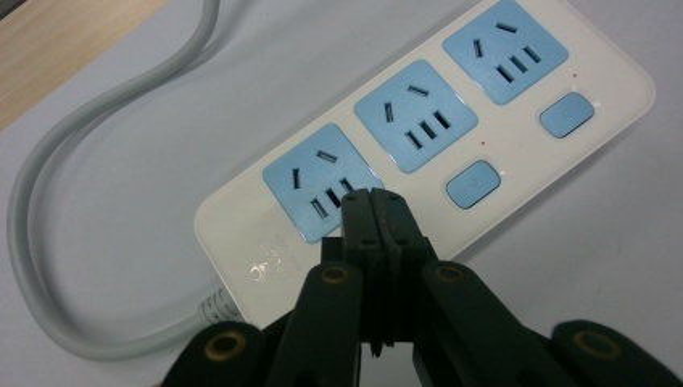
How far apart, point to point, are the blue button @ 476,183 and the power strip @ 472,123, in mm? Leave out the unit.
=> 22
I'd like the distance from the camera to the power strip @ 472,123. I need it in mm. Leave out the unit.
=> 126
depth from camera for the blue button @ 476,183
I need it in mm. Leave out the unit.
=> 122
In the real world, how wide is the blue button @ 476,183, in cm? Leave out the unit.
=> 1
